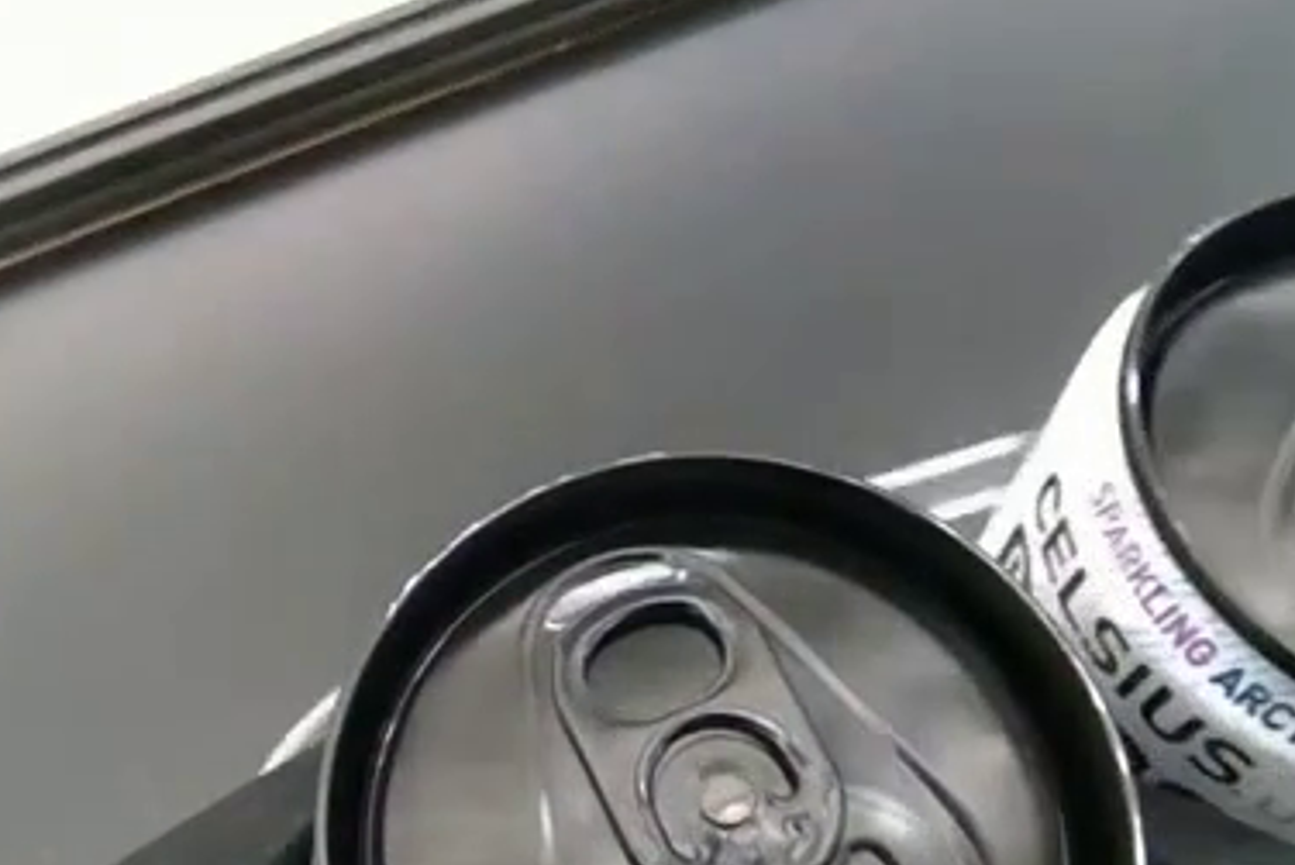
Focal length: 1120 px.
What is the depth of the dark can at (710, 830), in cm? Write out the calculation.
True size: about 5.9 cm
Endpoints: (318, 830), (1138, 830)
Size in the image = 1138 - 318 = 820 px
Depth = focal length * true size / size in the image = 1120 * 5.9 / 820 = 8.1 cm
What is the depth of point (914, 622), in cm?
9.1
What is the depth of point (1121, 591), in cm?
9.5
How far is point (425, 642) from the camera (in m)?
0.089
